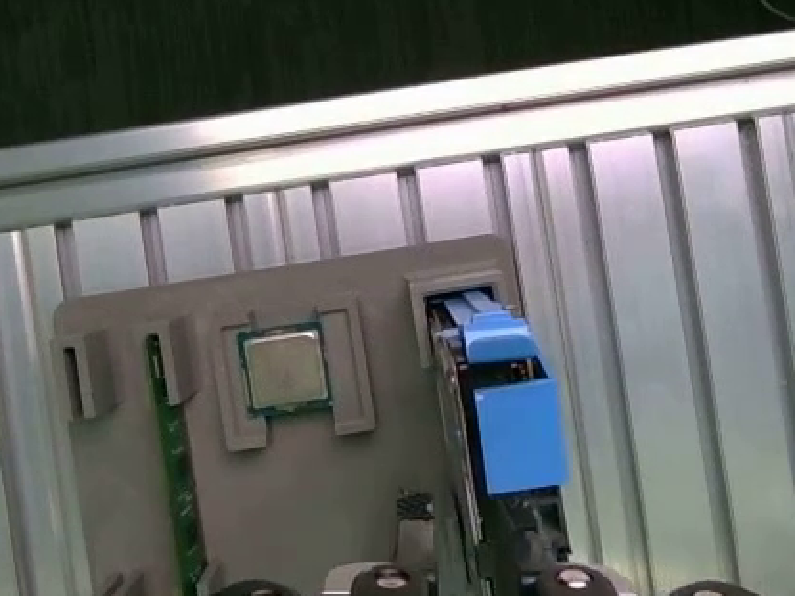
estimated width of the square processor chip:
3.6cm
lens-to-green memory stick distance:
31.5cm
